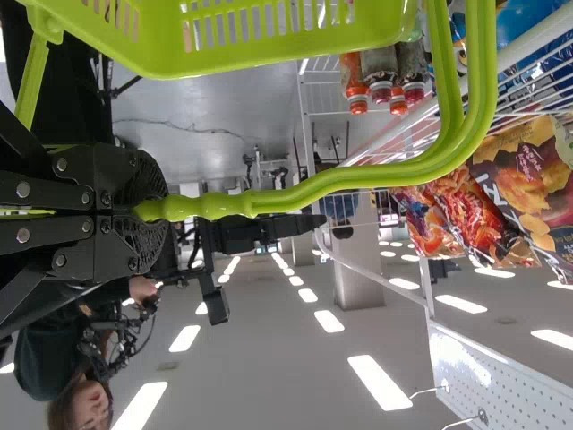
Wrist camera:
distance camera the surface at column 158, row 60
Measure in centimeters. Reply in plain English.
From the lens, the surface at column 158, row 60 is about 28.4 cm away.
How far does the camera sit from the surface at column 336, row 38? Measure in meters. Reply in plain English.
The camera sees the surface at column 336, row 38 at a depth of 0.277 m.
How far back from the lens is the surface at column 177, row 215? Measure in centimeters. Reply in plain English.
The surface at column 177, row 215 is at a depth of 16.9 cm.
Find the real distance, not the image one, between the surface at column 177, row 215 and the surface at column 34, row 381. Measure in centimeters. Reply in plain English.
The surface at column 34, row 381 lies at a distance from the surface at column 177, row 215 of about 128.2 cm.
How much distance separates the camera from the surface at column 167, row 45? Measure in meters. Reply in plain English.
The camera is separated from the surface at column 167, row 45 by 0.288 m.
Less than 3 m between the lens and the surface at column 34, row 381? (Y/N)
Y
